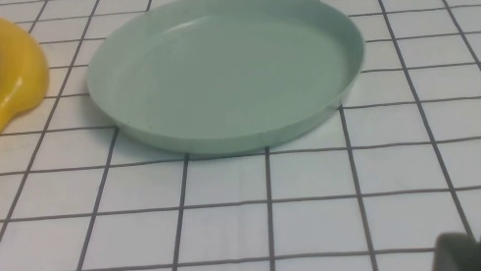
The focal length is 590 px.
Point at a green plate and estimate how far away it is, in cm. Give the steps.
Pixel: (225, 73)
Edge pixels: (88, 83), (362, 63)
Span in pixels = √((362 - 88)² + (83 - 63)²) = 275 px
Physical span ≈ 18.2 cm
Depth = focal length · physical span / span in pixels = 590 · 18.2 / 275 = 39.0 cm
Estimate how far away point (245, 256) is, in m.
0.288
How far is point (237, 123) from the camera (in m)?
0.366
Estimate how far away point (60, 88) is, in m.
0.421
